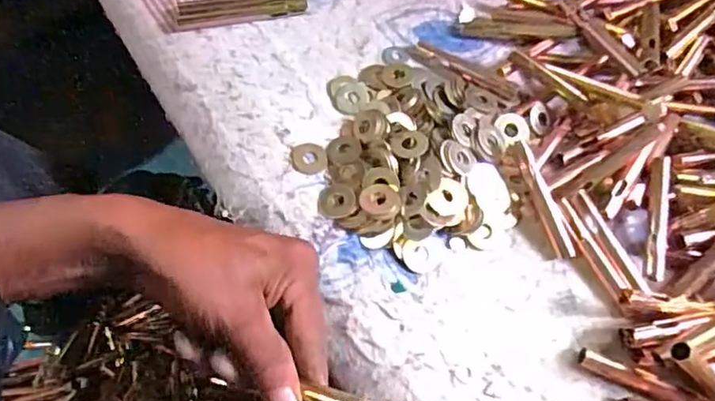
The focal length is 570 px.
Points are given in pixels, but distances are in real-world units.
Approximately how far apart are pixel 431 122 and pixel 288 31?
137 millimetres

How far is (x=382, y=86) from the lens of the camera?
43.4 centimetres

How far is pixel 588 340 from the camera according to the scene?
0.385m

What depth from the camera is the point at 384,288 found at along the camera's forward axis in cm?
37.5

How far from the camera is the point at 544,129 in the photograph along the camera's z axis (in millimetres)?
435

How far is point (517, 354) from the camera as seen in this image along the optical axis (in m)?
0.372

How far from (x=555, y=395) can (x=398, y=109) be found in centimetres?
20.7

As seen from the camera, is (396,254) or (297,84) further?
(297,84)

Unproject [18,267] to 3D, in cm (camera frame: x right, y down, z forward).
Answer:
(-17.6, 3.5, 28.6)

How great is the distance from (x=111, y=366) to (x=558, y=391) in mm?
572

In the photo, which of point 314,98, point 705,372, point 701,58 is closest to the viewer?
point 705,372

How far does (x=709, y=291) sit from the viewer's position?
395 millimetres

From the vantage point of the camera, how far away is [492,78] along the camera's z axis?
0.437m

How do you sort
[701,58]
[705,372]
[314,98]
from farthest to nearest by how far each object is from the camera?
[701,58], [314,98], [705,372]

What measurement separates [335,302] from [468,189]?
119mm

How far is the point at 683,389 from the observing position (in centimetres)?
37.2

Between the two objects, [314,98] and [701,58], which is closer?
[314,98]

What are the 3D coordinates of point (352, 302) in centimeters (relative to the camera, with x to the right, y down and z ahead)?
(-0.4, 6.4, 36.7)

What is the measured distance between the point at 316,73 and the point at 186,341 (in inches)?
8.92

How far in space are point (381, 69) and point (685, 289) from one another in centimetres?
25.1

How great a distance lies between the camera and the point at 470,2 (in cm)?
48.7

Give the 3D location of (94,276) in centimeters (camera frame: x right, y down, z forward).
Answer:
(-14.2, 4.1, 30.0)
